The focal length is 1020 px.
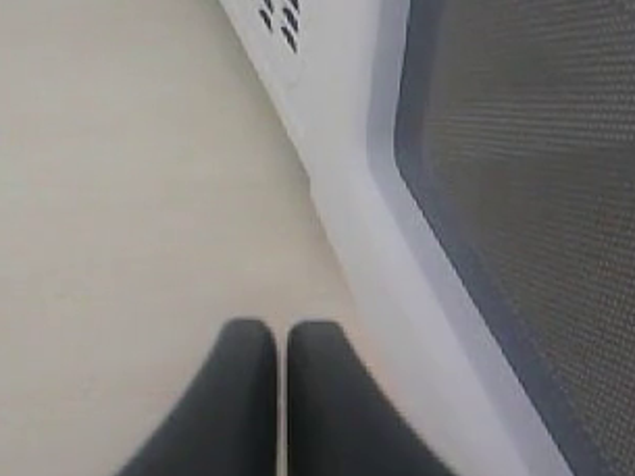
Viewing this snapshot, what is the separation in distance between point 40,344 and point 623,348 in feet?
0.716

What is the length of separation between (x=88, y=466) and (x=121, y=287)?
8.7cm

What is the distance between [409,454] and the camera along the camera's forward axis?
8.5cm

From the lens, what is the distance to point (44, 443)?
33.8 cm

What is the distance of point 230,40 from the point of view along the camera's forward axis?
0.572 metres

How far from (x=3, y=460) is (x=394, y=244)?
145mm

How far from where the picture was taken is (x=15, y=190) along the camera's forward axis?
44.7 centimetres

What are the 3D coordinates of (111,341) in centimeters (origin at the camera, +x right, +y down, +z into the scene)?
(-7.6, 3.8, 37.7)

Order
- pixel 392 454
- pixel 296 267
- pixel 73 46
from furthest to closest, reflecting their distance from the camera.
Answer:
pixel 73 46 → pixel 296 267 → pixel 392 454

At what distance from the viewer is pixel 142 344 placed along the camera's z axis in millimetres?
377

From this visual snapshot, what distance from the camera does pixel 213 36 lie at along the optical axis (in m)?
0.574

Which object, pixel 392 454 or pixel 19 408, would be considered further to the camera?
pixel 19 408

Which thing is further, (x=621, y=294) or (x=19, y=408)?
(x=19, y=408)

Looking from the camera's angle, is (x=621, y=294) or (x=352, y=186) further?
(x=352, y=186)

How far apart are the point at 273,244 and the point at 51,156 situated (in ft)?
0.393

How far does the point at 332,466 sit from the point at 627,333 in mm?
167

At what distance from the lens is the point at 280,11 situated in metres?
0.457

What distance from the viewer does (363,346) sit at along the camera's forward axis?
0.381 metres

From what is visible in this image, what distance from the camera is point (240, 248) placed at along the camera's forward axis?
424 mm

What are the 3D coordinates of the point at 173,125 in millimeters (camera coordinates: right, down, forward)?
(-71, -55, 498)

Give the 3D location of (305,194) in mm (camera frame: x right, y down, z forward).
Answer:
(-6, -20, 457)

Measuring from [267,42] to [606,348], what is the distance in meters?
0.285

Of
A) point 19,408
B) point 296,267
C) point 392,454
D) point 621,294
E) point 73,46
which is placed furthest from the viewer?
point 73,46
